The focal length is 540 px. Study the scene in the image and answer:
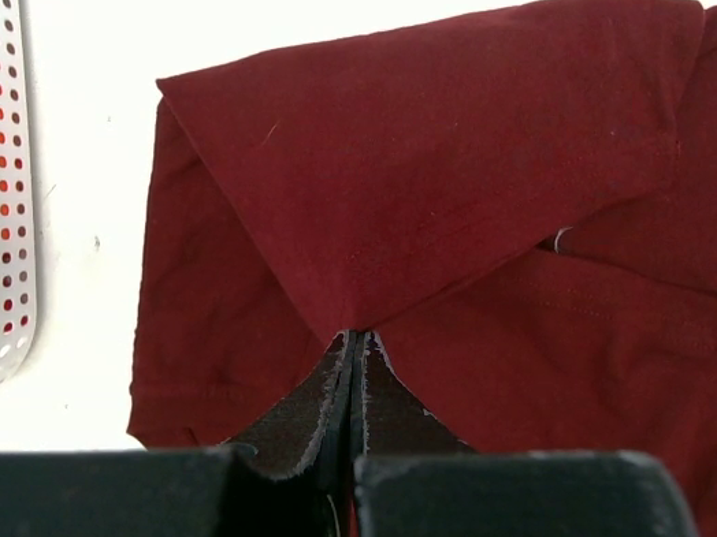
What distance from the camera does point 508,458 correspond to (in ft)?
0.110

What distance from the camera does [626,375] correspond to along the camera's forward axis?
0.730ft

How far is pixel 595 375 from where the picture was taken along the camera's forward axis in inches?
8.89

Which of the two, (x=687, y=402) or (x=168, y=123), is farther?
(x=168, y=123)

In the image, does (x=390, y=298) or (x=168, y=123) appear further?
(x=168, y=123)

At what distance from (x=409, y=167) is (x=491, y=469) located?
18.5 cm

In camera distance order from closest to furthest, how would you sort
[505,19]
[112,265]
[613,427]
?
[505,19] → [613,427] → [112,265]

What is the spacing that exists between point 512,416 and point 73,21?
290 millimetres

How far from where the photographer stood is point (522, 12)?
203 mm

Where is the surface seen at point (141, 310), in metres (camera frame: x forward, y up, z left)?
(0.264, -0.020, 0.104)

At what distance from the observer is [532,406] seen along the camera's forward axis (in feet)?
0.758

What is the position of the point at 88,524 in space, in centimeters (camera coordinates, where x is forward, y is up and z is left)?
(3.2, -1.5, 1.6)

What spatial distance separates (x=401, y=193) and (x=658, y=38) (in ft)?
0.383

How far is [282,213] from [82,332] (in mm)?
140

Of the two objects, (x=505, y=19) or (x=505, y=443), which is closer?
(x=505, y=19)

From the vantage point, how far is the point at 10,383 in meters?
0.301

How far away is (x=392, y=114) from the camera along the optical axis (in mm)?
209

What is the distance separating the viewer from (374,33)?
0.718 ft

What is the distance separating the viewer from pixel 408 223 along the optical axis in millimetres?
214

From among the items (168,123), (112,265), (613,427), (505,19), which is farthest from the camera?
(112,265)

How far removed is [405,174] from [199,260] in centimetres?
11.2

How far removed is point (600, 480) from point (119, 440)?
303 mm

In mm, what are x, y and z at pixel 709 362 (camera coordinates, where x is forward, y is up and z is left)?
(217, -40, -148)
